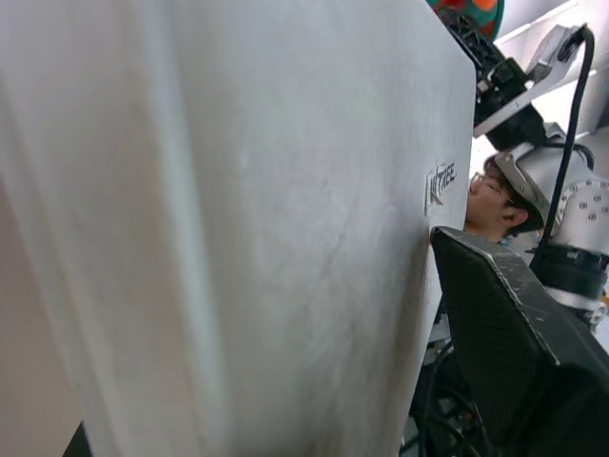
* **camera depth of the spot at (333, 114):** 0.061 meters
* **camera depth of the spot at (380, 108):** 0.074 meters
* **camera depth of the spot at (346, 270):** 0.065 meters
